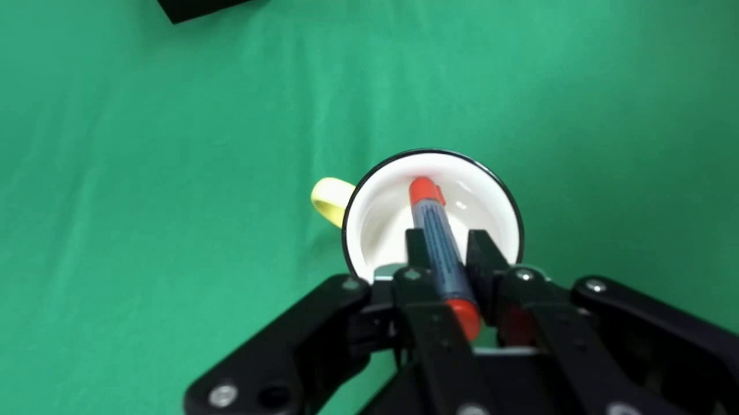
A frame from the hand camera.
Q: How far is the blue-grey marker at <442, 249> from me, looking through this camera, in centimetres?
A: Approx. 17.0 cm.
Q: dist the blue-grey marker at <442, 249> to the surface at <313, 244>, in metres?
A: Approx. 0.161 m.
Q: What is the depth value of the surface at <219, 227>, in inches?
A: Approx. 12.7 in.
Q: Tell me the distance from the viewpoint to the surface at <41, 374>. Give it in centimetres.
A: Approx. 29.8 cm.
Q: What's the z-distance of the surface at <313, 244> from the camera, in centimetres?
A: Approx. 31.3 cm.
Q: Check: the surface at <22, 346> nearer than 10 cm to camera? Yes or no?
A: No.
